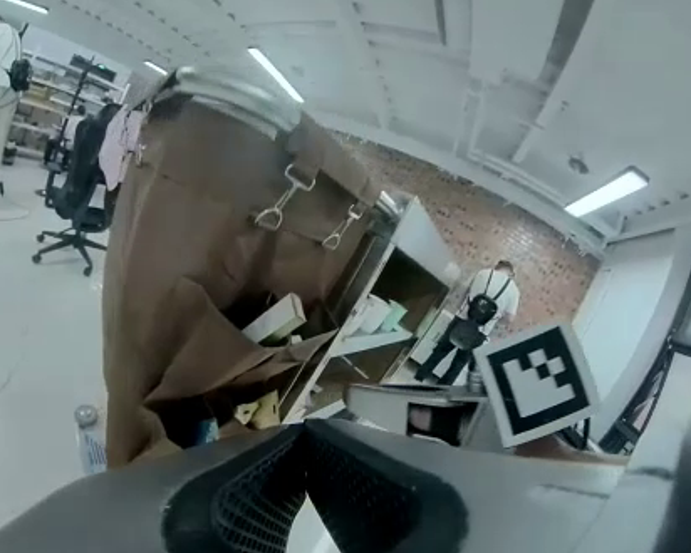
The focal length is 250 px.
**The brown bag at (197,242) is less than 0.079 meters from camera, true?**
No.

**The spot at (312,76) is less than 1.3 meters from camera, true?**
No.

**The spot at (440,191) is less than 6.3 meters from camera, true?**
Yes.

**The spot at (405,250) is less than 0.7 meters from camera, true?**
Yes.

